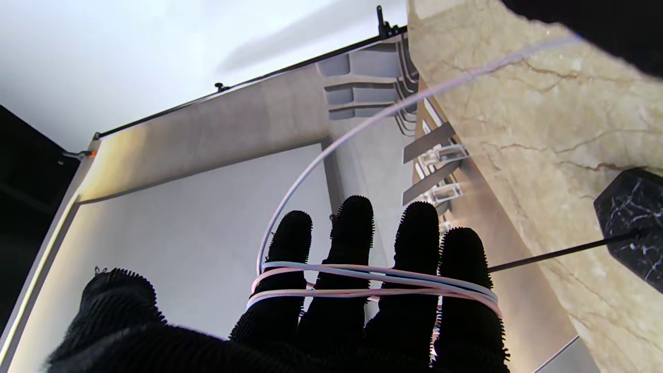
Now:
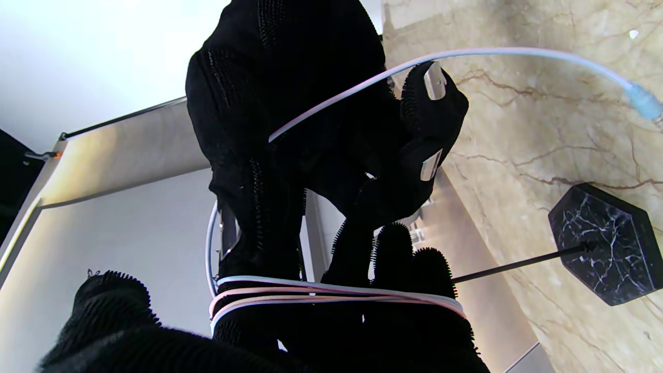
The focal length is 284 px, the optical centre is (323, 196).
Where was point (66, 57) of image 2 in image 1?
[96, 61]
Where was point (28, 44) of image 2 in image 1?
[61, 49]
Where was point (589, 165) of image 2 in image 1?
[642, 148]
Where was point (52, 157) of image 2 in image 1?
[87, 155]
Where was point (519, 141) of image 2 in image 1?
[561, 127]
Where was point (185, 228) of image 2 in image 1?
[214, 222]
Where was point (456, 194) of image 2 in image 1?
[487, 185]
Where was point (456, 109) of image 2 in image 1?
moved
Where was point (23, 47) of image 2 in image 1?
[57, 52]
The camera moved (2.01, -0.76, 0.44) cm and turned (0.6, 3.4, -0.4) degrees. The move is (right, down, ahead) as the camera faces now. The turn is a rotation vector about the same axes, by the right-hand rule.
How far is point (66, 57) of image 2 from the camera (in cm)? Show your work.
In image 1: (96, 61)
Lens distortion: small
Without the rotation = (96, 61) rotated by (-0.6, -3.4, 0.4) degrees = (69, 56)
Parallax in x = 69 - 66 = 3 px, too small to triangulate
Estimated depth ≈ 142.6 cm
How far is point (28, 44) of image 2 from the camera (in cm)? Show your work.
In image 1: (61, 49)
Lens distortion: too large to triangulate
Estimated depth ≈ 135.1 cm
